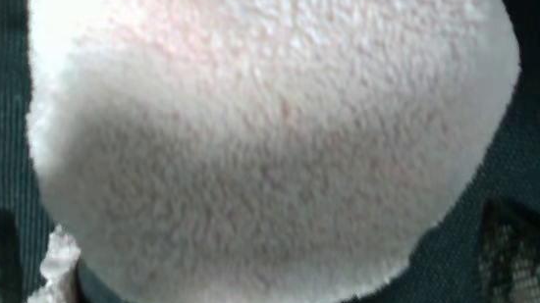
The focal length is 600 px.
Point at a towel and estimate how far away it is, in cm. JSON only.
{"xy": [256, 104], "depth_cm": 8.9}
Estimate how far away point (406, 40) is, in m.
0.091
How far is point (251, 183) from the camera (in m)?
0.094
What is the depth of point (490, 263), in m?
0.107
